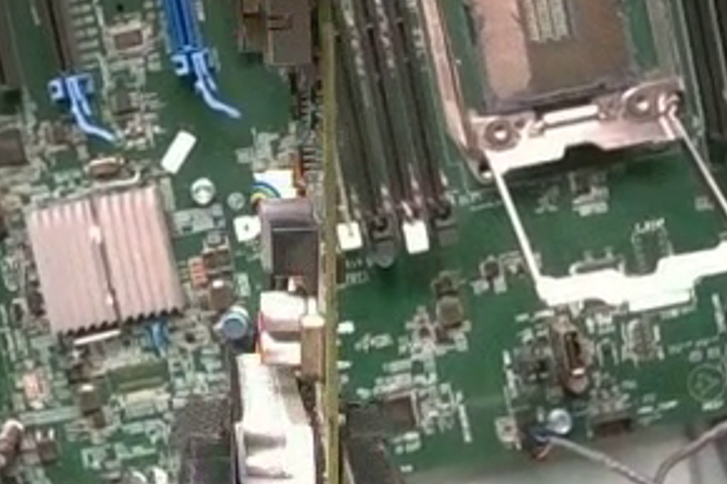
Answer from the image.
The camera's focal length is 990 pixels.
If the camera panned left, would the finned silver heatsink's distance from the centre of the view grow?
No
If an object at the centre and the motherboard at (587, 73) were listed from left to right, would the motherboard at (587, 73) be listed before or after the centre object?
After
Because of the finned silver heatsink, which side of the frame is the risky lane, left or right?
Left
